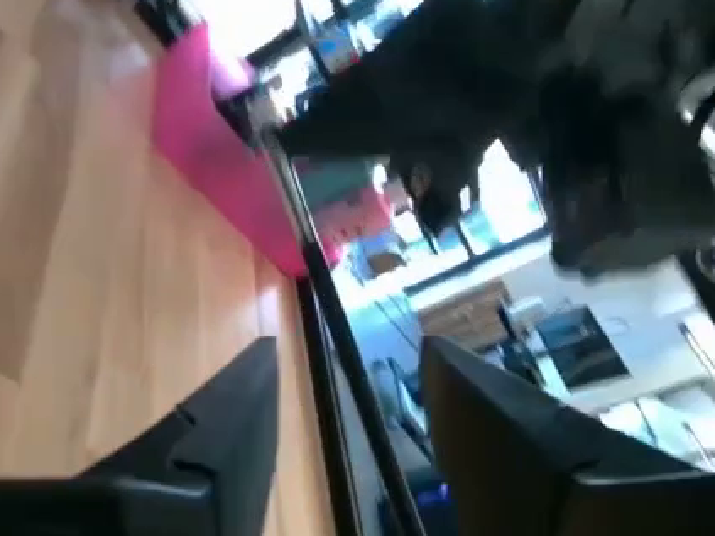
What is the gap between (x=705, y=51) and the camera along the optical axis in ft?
0.658

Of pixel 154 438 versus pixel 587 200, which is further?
pixel 587 200

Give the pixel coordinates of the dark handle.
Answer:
[338, 330]

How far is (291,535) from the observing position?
16.01 inches

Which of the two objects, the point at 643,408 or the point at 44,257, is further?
the point at 643,408

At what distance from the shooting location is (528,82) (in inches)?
6.98

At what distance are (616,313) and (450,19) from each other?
18.128 feet

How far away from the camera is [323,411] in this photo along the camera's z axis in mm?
542

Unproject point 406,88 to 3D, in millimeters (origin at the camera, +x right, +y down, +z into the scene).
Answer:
(16, -58, 180)

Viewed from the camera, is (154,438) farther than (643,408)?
No

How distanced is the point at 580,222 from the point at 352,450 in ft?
1.293

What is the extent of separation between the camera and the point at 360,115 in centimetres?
17.9

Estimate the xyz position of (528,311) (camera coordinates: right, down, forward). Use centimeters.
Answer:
(110.2, 28.5, 370.0)

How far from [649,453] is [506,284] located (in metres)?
5.287

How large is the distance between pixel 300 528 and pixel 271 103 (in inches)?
14.20

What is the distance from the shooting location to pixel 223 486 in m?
0.065

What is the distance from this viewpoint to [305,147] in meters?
0.179

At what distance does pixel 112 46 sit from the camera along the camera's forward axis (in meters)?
0.466
